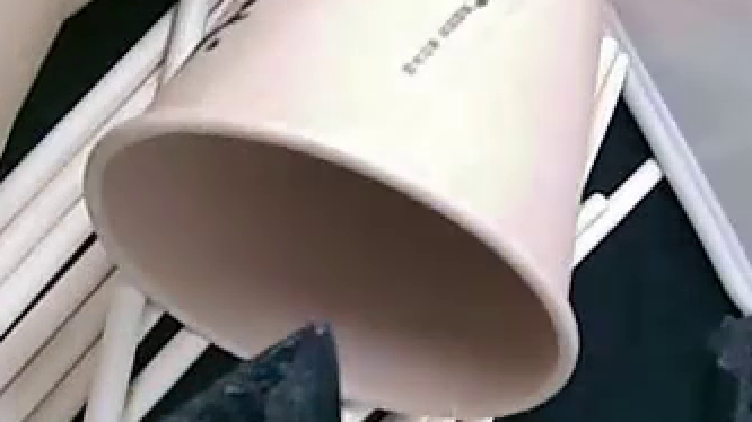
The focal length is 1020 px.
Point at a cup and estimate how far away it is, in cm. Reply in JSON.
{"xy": [357, 163], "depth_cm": 11.7}
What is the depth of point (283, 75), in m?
0.126
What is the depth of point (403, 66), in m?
0.130
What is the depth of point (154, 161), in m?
0.155
